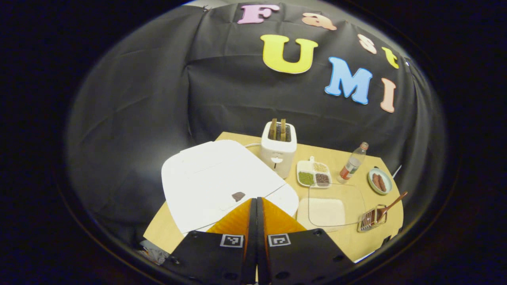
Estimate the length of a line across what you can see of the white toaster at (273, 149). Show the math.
True size ≈ 12.5 cm
Edges: (261, 148), (294, 152)
Size in pixels = √((294 - 261)² + (152 - 148)²) = 33 px
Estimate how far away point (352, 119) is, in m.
0.674
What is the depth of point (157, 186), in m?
0.713
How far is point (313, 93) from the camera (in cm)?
66.3
